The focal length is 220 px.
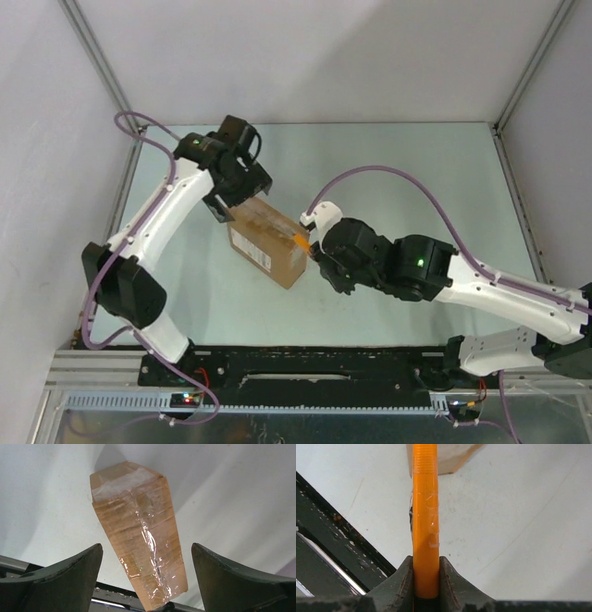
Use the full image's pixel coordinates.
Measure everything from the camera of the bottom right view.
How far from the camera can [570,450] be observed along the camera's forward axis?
0.385 metres

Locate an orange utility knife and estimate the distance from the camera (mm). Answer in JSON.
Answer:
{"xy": [425, 489], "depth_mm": 114}

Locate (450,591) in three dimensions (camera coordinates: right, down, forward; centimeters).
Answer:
(0.3, 2.5, 8.5)

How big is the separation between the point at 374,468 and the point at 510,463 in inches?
9.13

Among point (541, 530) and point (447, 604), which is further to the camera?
point (541, 530)

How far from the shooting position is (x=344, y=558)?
36.5cm

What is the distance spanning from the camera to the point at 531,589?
15.46 inches

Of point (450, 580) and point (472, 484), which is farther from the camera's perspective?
point (472, 484)

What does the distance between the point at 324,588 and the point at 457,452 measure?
0.322 metres

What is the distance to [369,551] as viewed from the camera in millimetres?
372

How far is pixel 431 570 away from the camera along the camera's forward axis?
0.117 metres

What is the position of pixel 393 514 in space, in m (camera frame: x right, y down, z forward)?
(-0.088, -0.023, 0.370)

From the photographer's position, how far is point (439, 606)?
0.116 metres

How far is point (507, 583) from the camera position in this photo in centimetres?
38.9

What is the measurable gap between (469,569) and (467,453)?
0.207 m

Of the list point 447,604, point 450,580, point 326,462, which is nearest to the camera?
point 447,604

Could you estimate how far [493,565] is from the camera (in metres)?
0.386

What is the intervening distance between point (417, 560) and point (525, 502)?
1.034 ft
